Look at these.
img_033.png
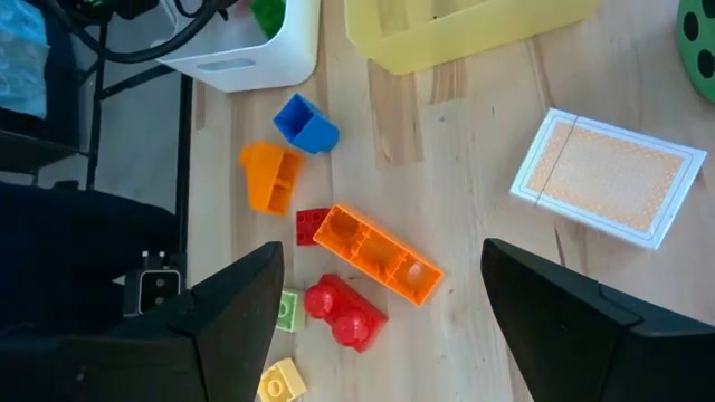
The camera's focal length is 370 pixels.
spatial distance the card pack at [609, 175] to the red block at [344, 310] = 20.4 cm.
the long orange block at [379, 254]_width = 3.5 cm.
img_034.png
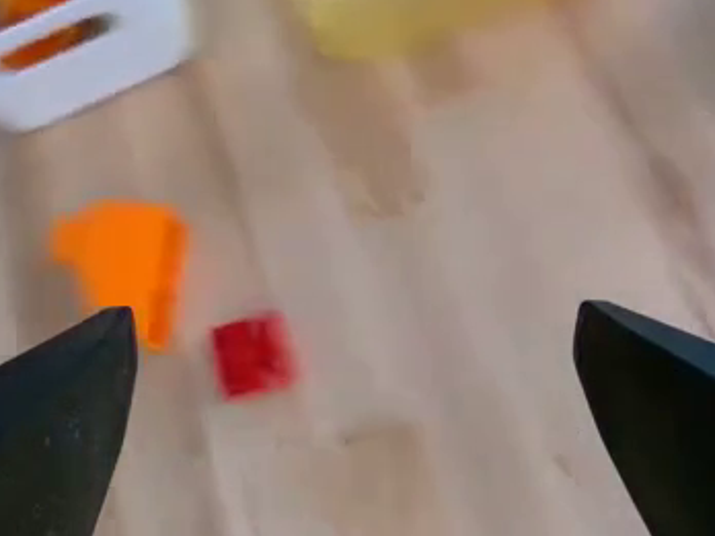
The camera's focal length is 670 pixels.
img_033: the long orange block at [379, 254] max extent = 9.6 cm.
